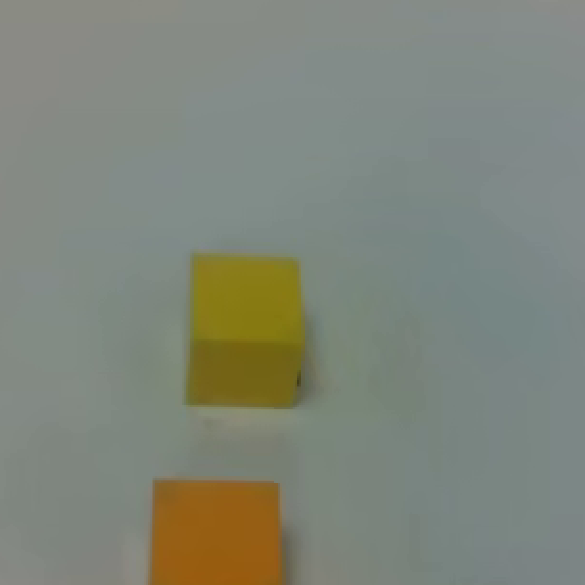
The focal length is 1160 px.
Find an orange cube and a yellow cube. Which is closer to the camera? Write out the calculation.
Orange cube: at (215, 559), depth ≈ 35.3 cm
Yellow cube: at (246, 328), depth ≈ 40.5 cm
Compare the depths: 35.3 < 40.5
Closer to the camera: orange cube
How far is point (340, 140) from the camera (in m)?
0.534
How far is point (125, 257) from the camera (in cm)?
46.8
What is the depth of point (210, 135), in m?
0.522
